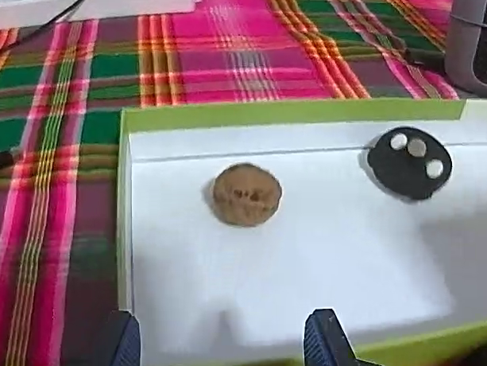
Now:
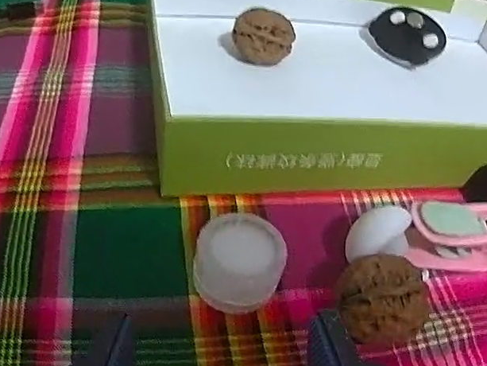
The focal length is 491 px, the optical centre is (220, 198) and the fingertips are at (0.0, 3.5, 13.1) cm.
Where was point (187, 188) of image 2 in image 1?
out of view
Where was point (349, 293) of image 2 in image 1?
out of view
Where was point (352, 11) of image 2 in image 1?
[350, 134]
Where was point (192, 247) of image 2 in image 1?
out of view
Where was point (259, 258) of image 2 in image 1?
out of view
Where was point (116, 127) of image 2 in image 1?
[92, 324]
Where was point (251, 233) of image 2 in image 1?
out of view
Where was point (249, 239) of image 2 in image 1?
out of view
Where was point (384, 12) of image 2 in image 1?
[385, 134]
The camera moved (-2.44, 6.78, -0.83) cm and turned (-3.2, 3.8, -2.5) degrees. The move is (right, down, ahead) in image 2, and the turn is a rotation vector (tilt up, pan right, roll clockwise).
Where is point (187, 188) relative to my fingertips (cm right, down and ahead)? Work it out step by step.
Same point in image 1: out of view, so can't triangulate
Depth by eye ≈ 17.3 cm
Right of the camera = (x − centre x) × depth / focal length = (187 − 220) × 17.3 / 491 = -1.2 cm
Down from the camera = (y − centre y) × depth / focal length = (188 − 198) × 17.3 / 491 = -0.4 cm
From the fingertips = (right, down, depth) − fingertips = (-1.2, -0.4, 17.3) − (0.0, 3.5, 13.1) = (-1.2, -3.9, 4.2) cm
Is that point where the fingertips would close? no
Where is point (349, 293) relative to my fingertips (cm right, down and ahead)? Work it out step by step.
Same point in image 1: out of view, so can't triangulate
Depth by eye ≈ 13.7 cm
Right of the camera = (x − centre x) × depth / focal length = (349 − 220) × 13.7 / 491 = 3.6 cm
Down from the camera = (y − centre y) × depth / focal length = (293 − 198) × 13.7 / 491 = 2.7 cm
From the fingertips = (right, down, depth) − fingertips = (3.6, 2.7, 13.7) − (0.0, 3.5, 13.1) = (3.6, -0.8, 0.6) cm
Is that point where the fingertips would close? maybe
